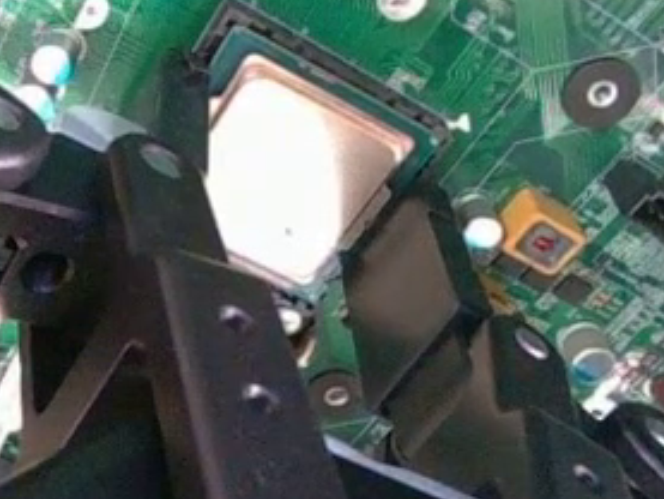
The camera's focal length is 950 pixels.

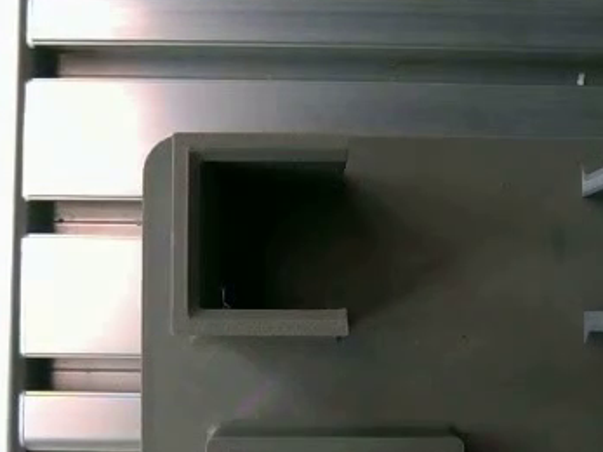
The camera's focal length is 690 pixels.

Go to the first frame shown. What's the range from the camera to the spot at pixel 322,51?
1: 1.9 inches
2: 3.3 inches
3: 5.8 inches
3
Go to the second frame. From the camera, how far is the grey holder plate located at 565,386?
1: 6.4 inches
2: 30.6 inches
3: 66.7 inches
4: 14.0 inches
1
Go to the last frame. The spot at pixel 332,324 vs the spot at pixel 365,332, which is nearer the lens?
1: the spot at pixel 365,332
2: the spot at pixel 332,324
2
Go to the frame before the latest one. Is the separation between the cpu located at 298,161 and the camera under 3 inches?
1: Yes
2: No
2
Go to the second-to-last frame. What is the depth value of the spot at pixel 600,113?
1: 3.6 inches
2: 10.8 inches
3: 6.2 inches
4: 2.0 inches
3
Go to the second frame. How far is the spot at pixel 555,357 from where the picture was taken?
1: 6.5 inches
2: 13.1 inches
1
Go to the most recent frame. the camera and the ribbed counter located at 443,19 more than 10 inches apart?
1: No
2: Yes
1
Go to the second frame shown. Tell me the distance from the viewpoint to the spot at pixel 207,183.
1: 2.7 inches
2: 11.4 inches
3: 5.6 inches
3
